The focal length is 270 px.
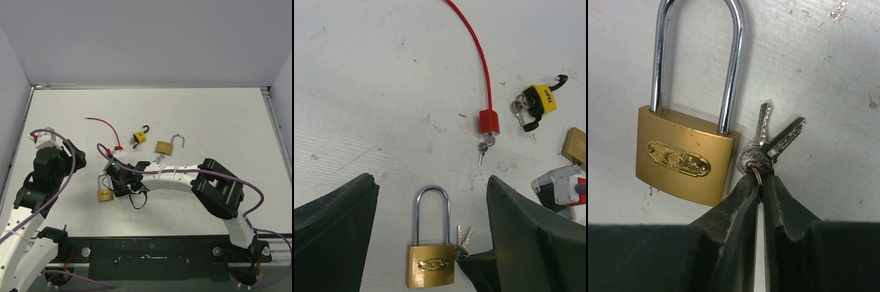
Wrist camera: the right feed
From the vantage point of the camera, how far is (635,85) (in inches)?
6.33

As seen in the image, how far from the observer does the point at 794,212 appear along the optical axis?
0.086 metres

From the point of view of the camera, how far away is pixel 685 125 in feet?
0.469

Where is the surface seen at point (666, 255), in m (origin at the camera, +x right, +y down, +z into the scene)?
(-0.008, 0.013, 0.033)

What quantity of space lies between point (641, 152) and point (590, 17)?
3.14 inches

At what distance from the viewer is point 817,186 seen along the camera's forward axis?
142mm

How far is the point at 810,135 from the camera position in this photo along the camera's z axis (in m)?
0.134

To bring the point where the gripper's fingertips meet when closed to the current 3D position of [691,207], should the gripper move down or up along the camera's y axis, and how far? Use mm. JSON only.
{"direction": "down", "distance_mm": 23}

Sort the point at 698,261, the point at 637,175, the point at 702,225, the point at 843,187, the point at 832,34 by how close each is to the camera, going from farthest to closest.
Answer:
the point at 637,175, the point at 843,187, the point at 832,34, the point at 702,225, the point at 698,261

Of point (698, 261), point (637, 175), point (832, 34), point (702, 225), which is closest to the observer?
point (698, 261)

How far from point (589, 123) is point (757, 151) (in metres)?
0.116

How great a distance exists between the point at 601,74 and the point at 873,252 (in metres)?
0.176

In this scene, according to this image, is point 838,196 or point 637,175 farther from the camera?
point 637,175

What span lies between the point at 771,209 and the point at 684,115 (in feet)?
0.279

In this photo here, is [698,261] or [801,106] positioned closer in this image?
[698,261]

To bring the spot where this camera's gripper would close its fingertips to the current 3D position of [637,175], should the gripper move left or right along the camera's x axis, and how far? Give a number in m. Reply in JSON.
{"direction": "left", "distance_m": 0.073}

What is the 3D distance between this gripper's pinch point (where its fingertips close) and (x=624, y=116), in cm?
9.2

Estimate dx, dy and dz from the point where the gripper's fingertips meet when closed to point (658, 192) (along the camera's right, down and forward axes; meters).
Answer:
(-0.065, 0.013, 0.036)

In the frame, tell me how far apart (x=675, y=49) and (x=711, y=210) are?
3.64 inches

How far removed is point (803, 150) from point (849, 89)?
3.9 cm

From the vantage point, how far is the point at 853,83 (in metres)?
0.118

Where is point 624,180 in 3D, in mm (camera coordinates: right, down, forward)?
(-75, 24, 192)

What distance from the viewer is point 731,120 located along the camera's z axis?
0.146 meters

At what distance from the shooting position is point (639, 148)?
0.159 metres

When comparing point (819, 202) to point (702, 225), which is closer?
point (702, 225)

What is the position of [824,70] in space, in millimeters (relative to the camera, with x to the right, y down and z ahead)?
(43, -36, 121)

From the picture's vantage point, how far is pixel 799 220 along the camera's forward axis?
0.260 ft
